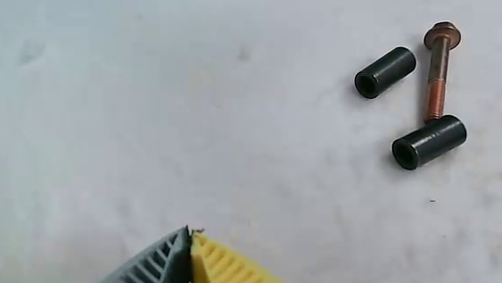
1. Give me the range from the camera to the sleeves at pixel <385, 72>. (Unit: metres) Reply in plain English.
From the viewpoint of this photo, the sleeves at pixel <385, 72> is 0.227 metres away.
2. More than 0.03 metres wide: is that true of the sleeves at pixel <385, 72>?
no
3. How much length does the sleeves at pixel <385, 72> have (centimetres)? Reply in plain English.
The length of the sleeves at pixel <385, 72> is about 3.7 centimetres.
